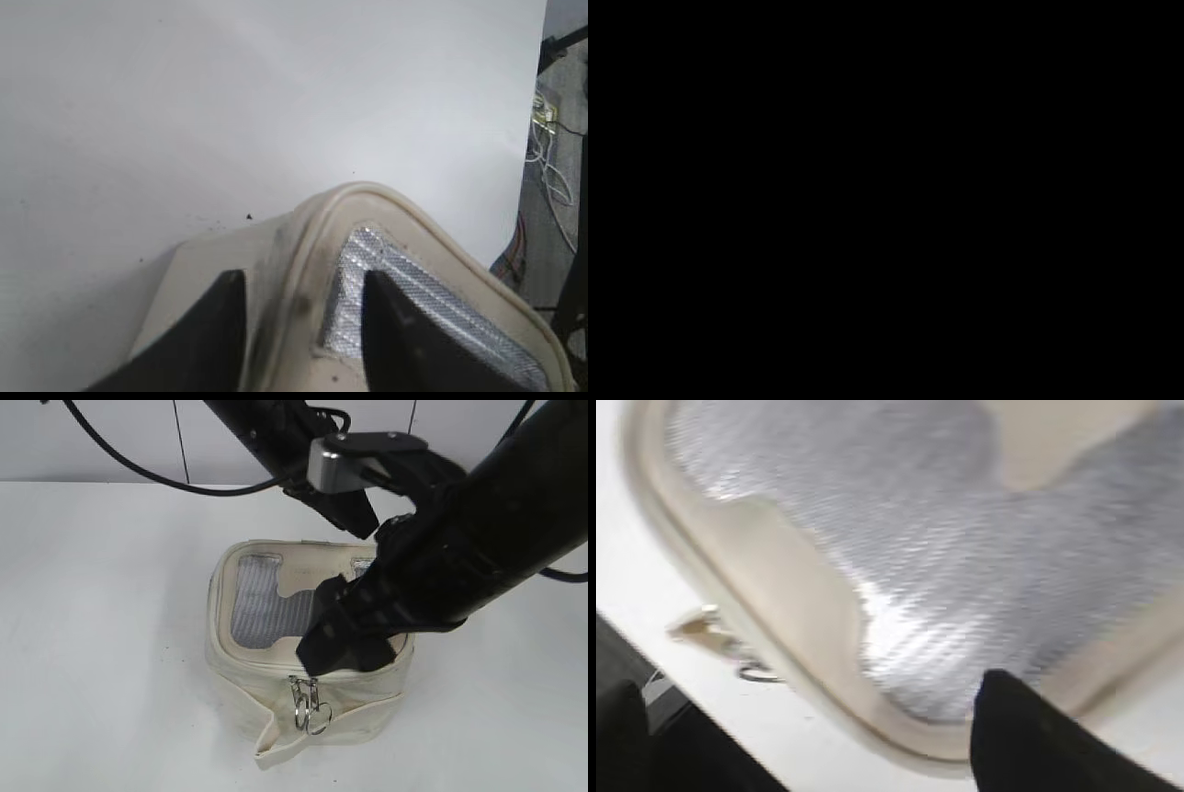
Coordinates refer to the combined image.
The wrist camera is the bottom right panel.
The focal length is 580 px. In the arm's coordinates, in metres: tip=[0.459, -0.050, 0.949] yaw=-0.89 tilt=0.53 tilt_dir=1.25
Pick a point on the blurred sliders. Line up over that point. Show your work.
Blurred sliders: at (715, 640)
Spot straight below the gripper: (907, 656)
Offset right in the picture ≈ -0.102 m
Offset up in the picture ≈ 0.007 m
Picture right, in the arm's axes = (cos(yaw), sin(yaw)) = (cos(-0.89), sin(-0.89)) = (0.629, -0.777)
Picture up, in the arm's axes = (-sin(yaw), cos(yaw)) = (0.777, 0.629)
Move = offset right · picture right + offset up · picture up = -0.102 · (0.629, -0.777) + 0.007 · (0.777, 0.629) = (-0.059, 0.084) m
Goal = tip + move = (0.459, -0.050) + (-0.059, 0.084) = (0.400, 0.034) m
Distance to move = √((-0.059)² + 0.084²) = 0.103 m
Lined up to begin with (within 0.02 m)? 0.103 ≥ 0.02, so no
